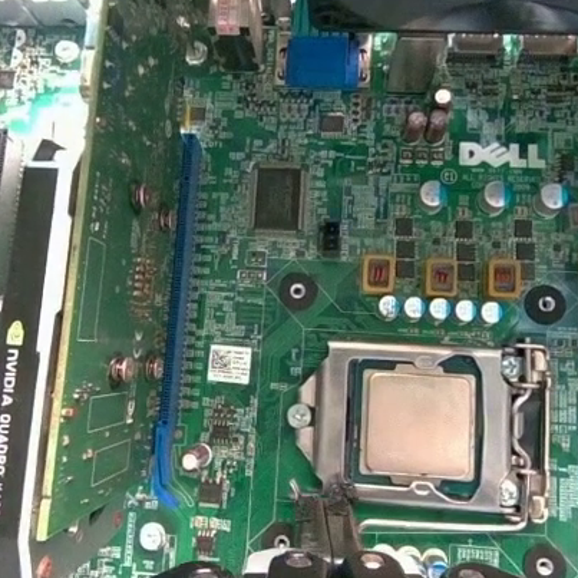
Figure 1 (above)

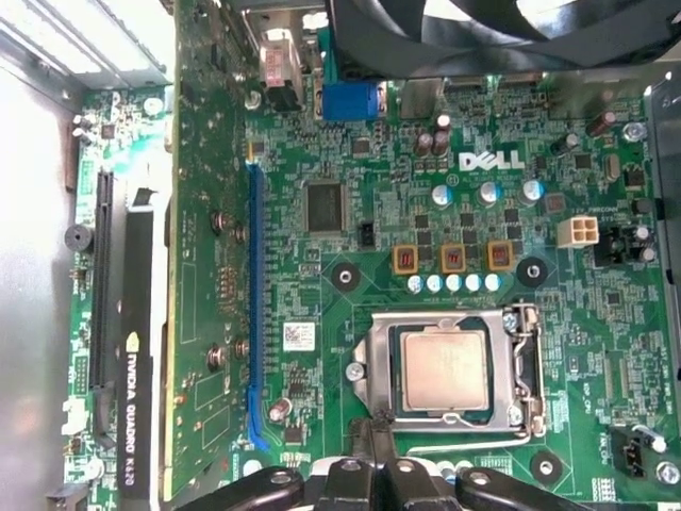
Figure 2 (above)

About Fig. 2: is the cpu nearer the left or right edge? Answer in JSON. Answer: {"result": "right"}
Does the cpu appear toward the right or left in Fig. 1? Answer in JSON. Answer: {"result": "right"}
